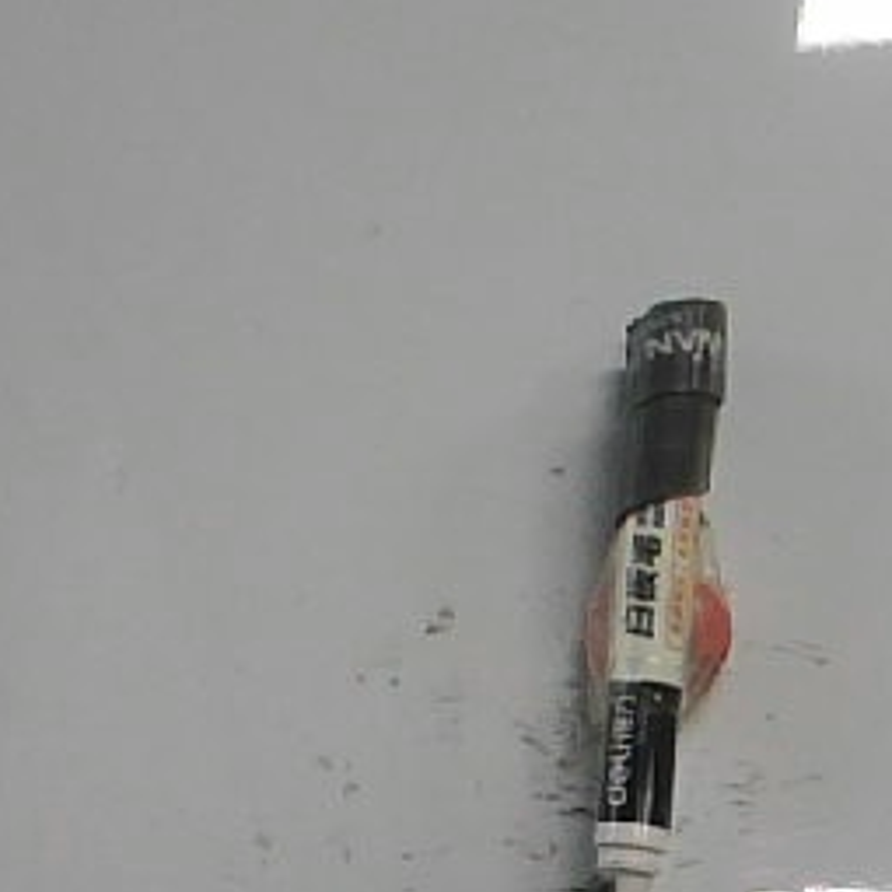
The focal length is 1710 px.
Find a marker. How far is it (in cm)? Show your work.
Position in the image: (659, 627)
Endpoints: (659, 306), (659, 872)
Span in the image = 872 - 306 = 566 px
Physical span ~ 11.5 cm
Distance from the camera = focal length * physical span / span in the image = 1710 * 11.5 / 566 = 34.7 cm
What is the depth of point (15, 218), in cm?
38.8
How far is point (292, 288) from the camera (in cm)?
38.0
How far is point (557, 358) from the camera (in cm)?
37.3
